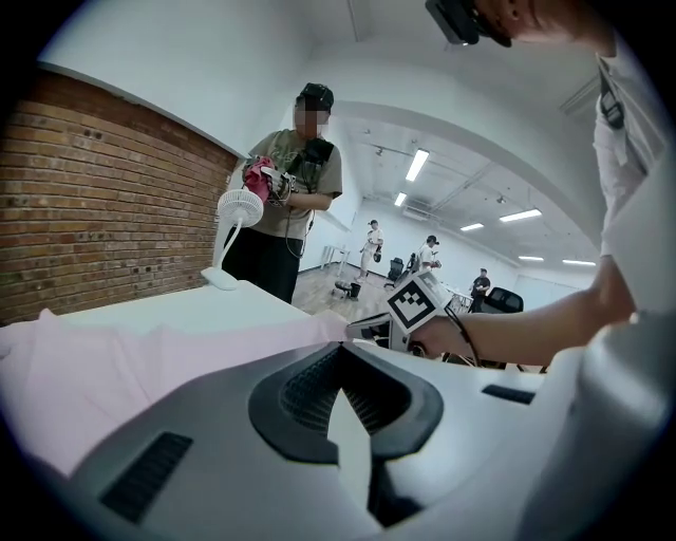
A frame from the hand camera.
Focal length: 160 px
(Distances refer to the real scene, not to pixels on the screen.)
pixel column 322, row 168 → pixel column 344, row 240 length	514 centimetres
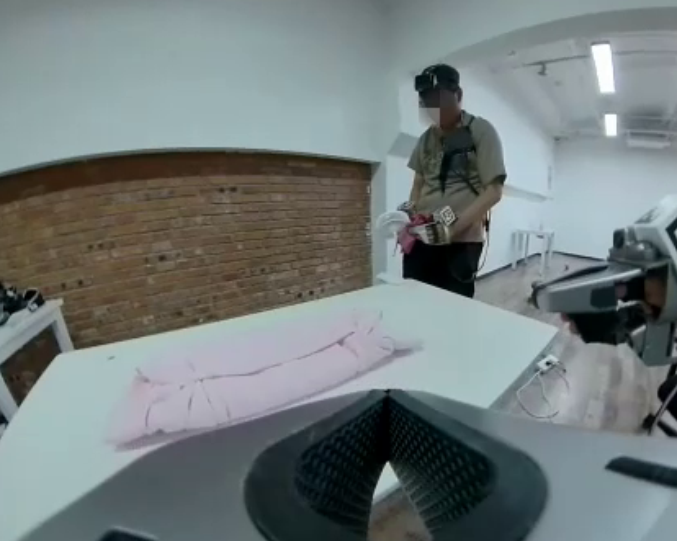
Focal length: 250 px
pixel column 458, row 118 → pixel column 425, row 102 length	17 centimetres
